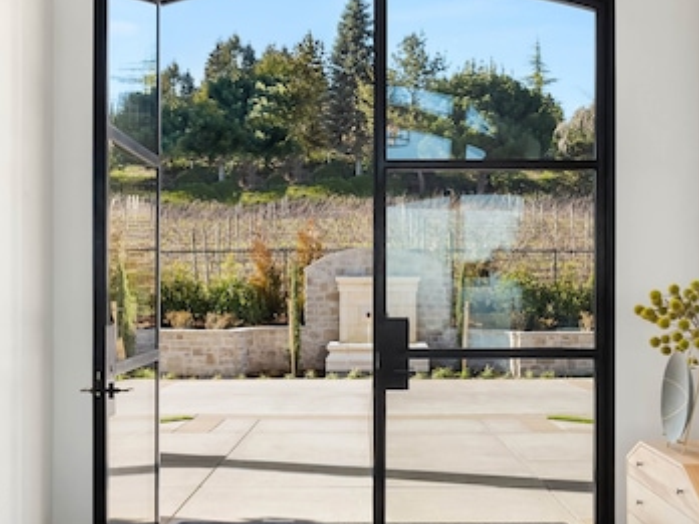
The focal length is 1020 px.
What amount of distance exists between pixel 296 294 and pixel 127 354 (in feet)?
25.0

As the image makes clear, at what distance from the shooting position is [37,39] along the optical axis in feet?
14.5

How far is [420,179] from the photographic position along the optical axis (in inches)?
189

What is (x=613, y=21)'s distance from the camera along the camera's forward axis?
4.74 meters

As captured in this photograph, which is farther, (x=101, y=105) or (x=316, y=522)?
(x=316, y=522)

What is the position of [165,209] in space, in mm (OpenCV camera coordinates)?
(-2070, -584, 11607)

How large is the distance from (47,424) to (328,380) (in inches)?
259

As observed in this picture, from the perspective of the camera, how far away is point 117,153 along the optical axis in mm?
3957

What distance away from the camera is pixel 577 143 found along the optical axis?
15.7ft

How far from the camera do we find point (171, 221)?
38.2 ft

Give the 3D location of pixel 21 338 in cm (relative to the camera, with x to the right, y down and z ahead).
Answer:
(-132, 31, 415)

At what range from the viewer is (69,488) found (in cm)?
461

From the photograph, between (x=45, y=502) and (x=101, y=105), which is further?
(x=45, y=502)

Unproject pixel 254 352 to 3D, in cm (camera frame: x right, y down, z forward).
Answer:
(-109, 103, 1163)

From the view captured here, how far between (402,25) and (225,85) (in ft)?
21.1

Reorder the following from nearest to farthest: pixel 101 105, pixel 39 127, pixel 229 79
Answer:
pixel 101 105
pixel 39 127
pixel 229 79

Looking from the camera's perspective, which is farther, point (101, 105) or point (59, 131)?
point (59, 131)

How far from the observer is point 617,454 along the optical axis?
4.64 m

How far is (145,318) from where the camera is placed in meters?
4.48

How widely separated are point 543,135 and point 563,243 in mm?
519

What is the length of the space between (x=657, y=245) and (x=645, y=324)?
1.20 ft

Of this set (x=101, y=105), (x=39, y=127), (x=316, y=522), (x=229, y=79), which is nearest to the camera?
(x=101, y=105)

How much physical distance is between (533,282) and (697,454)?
1.37 metres
